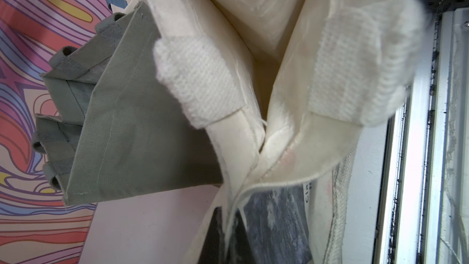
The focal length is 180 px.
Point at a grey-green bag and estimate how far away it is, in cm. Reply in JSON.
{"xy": [123, 145], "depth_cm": 21.1}
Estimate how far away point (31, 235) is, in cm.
49.5
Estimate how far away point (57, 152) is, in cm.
24.6
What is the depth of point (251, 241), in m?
0.073
